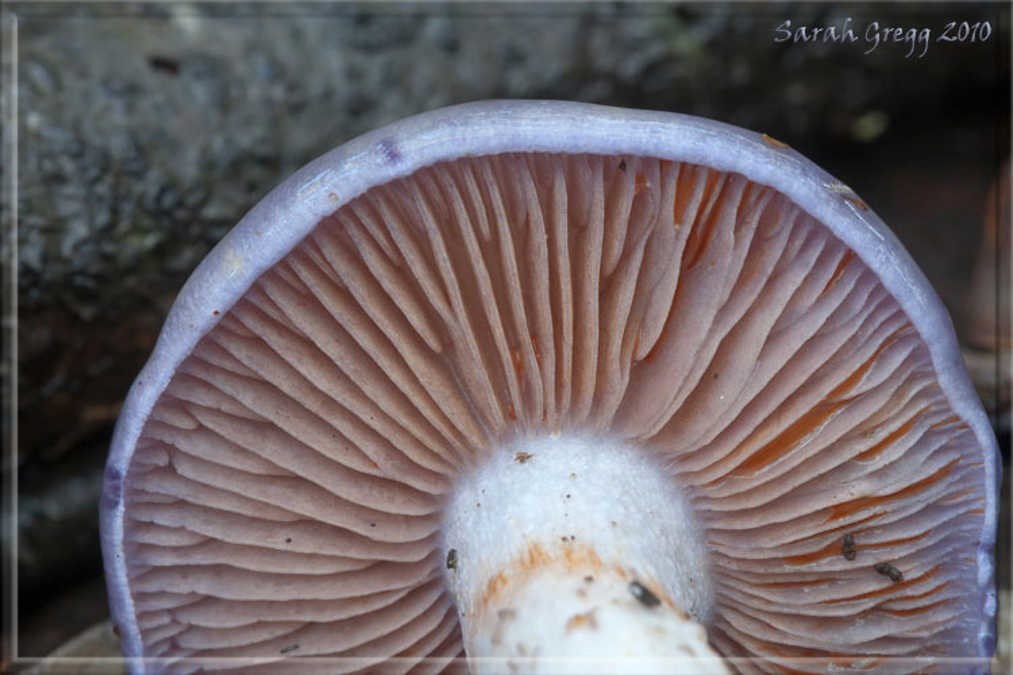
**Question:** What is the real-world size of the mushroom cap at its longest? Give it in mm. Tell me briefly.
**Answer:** 66 millimetres, roughly.

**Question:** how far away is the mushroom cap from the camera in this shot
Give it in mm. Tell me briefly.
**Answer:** Around 113 millimetres.

